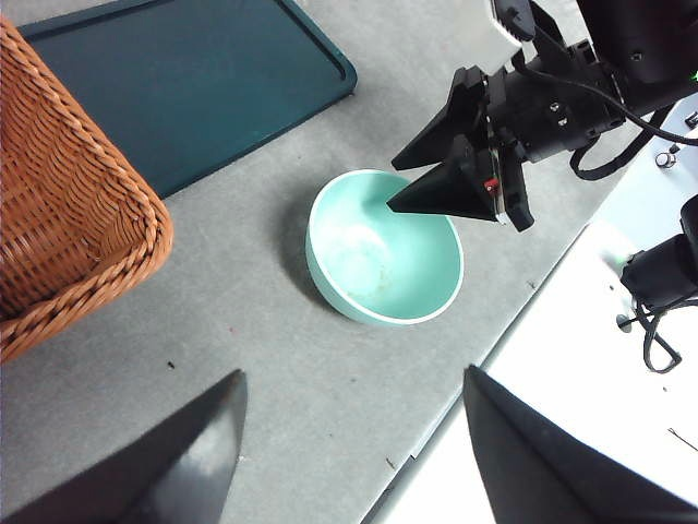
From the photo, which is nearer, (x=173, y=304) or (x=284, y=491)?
(x=284, y=491)

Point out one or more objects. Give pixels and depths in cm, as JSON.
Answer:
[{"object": "bowl", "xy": [384, 257], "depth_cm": 40.7}]

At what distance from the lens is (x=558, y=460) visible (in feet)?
0.259

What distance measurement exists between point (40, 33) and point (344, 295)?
292mm

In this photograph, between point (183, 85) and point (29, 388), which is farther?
point (183, 85)

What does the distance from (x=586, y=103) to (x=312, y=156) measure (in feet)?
0.718

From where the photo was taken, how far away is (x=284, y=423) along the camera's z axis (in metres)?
0.321

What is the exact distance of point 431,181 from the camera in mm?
335

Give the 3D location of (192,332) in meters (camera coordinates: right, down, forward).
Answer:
(-0.107, 0.045, 0.322)

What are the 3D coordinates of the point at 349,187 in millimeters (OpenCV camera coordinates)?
(-6, -57, 374)

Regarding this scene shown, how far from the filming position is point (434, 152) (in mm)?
375

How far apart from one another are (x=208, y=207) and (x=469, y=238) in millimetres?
232

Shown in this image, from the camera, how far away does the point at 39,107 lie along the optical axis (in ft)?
0.955

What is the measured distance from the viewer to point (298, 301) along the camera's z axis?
361mm

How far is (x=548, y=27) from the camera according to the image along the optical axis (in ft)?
0.905

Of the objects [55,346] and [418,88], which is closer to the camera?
[55,346]

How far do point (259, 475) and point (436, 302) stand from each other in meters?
0.162

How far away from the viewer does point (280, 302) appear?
0.355 m
